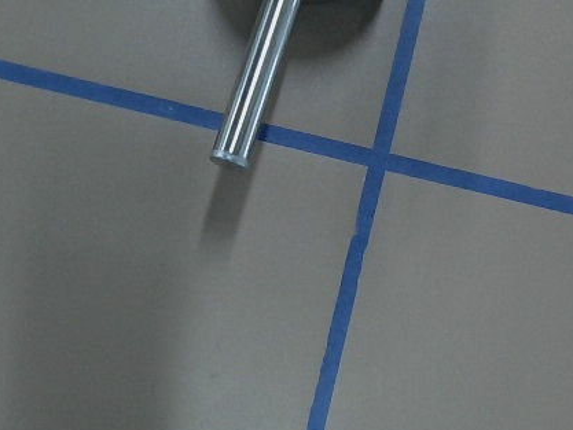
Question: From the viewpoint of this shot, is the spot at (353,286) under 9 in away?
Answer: No.

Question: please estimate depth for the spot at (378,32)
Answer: 360 mm.

